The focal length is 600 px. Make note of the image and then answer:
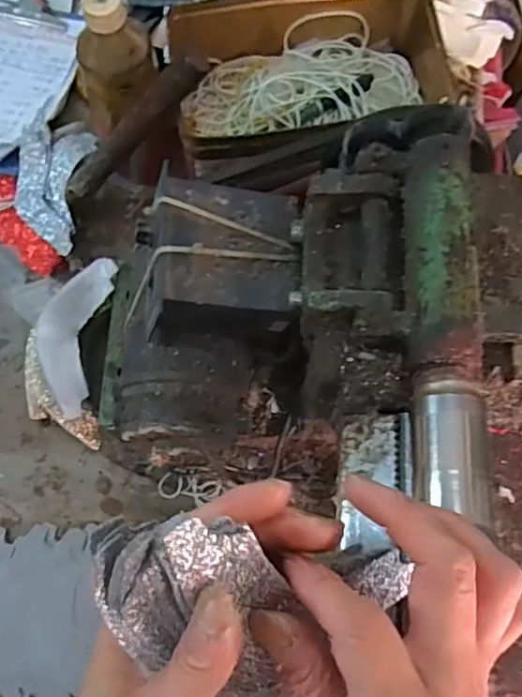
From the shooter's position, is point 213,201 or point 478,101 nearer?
point 213,201

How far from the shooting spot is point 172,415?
1.273 ft

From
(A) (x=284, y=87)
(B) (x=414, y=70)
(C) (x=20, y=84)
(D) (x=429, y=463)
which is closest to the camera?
(D) (x=429, y=463)

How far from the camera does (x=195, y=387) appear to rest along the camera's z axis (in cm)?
39.3

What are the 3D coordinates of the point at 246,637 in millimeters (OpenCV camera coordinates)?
(-5, 105, 212)

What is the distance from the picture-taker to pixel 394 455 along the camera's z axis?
1.065 ft

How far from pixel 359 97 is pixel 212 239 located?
9.59 inches

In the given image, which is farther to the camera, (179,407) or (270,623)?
(179,407)

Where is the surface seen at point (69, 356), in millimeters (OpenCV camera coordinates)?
(-163, 8, 508)

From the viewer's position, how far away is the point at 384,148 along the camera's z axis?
34.3 cm

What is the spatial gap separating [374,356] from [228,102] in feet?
1.056

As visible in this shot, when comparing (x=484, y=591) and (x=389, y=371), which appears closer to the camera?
(x=484, y=591)

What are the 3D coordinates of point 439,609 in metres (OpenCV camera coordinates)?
(0.059, 0.086, 0.193)

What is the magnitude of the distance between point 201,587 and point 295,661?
48 mm

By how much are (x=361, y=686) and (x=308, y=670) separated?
2.6cm

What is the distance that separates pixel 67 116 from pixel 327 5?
11.36 inches

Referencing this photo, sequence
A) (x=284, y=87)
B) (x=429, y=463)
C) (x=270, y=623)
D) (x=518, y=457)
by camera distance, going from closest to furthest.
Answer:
(x=270, y=623), (x=429, y=463), (x=518, y=457), (x=284, y=87)

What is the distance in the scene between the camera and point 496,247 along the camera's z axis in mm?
365

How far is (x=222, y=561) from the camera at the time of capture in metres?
0.187

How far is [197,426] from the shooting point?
38.9cm

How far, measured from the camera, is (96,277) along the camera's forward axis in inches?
20.13

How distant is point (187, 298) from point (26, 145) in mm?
341

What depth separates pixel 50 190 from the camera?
59.5 cm
